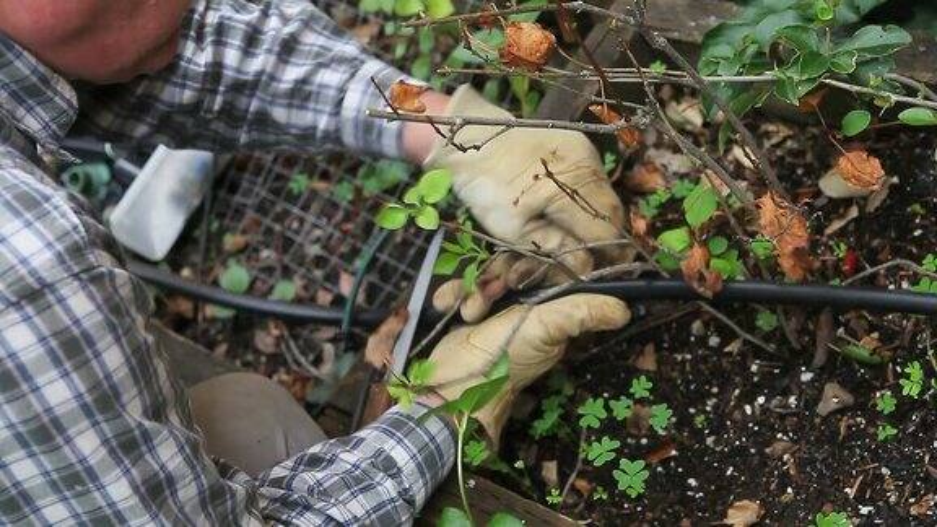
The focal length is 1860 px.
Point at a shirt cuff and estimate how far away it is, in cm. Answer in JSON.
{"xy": [415, 446], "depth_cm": 155.6}
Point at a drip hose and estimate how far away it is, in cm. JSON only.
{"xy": [248, 300], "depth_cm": 189.4}
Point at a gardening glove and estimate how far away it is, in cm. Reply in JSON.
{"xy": [526, 200], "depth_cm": 163.5}
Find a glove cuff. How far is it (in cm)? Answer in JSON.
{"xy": [470, 132], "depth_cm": 168.6}
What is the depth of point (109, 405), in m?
1.340
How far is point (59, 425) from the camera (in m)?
1.327
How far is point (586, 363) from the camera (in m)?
1.683
